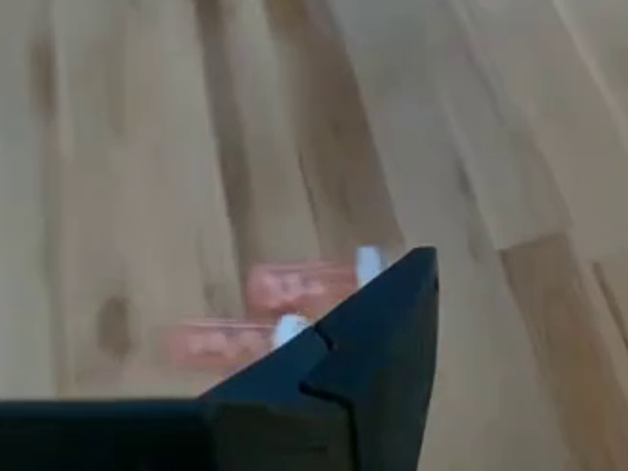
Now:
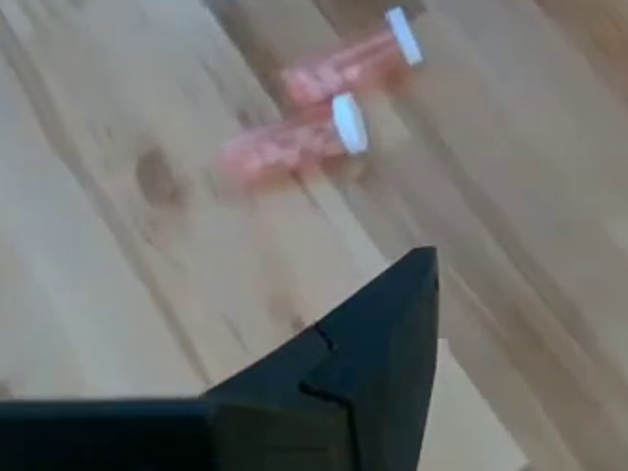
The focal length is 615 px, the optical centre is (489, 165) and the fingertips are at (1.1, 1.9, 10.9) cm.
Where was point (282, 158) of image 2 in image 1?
[222, 350]
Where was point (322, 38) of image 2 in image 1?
[304, 245]
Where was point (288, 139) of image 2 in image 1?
[235, 334]
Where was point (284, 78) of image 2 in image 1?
[255, 275]
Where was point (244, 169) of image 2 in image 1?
[187, 347]
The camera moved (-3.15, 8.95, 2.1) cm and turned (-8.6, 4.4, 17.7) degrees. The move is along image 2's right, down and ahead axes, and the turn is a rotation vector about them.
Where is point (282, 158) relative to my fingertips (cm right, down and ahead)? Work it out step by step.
Same point in image 1: (222, 350)
Lens distortion: small
With the camera's turn undone = (222, 350) rotated by (8.6, -4.4, -17.7) degrees = (233, 336)
Shift in y = 336 − 158 = 178 px
Pixels from centre = 336 − 165 = 171 px
Depth = (focal length × move down − pixels from centre × move ahead) / shift = (615 × 8.95 − 171 × 2.1) / 178 = (5504.25 − 359.1) / 178 = 5145.15 / 178 = 28.9 cm
Right of the camera = (x − centre x) × depth / focal length = (282 − 489) × 28.9 / 615 = -9.7 cm
Down from the camera = (y − centre y) × depth / focal length = (158 − 165) × 28.9 / 615 = -0.3 cm
Offset = (right, down, depth) − fingertips = (-9.7, -0.3, 28.9) − (1.1, 1.9, 10.9) = (-10.8, -2.2, 18.0) cm
Would closing now pinch that exact spot? no
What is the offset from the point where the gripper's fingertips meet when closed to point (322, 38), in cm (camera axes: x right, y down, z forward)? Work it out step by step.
Same point in image 1: (304, 245)
Lens distortion: small
With the camera's turn undone = (304, 245) rotated by (8.6, -4.4, -17.7) degrees = (275, 215)
Shift in y = 215 − 38 = 177 px
Pixels from centre = 215 − 165 = 50 px
Depth = (focal length × move down − pixels from centre × move ahead) / shift = (615 × 8.95 − 50 × 2.1) / 177 = (5504.25 − 105) / 177 = 5399.25 / 177 = 30.5 cm
Right of the camera = (x − centre x) × depth / focal length = (322 − 489) × 30.5 / 615 = -8.3 cm
Down from the camera = (y − centre y) × depth / focal length = (38 − 165) × 30.5 / 615 = -6.3 cm
Offset = (right, down, depth) − fingertips = (-8.3, -6.3, 30.5) − (1.1, 1.9, 10.9) = (-9.4, -8.2, 19.6) cm
Would closing now pinch that exact spot? no
